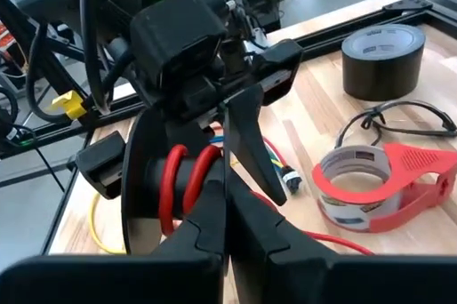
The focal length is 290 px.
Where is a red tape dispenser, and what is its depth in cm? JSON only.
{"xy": [371, 212], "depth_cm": 28.4}
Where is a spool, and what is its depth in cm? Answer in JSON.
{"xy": [382, 48], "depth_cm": 41.9}
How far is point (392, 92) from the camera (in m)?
0.422
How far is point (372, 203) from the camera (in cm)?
27.4
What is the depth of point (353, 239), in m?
0.309
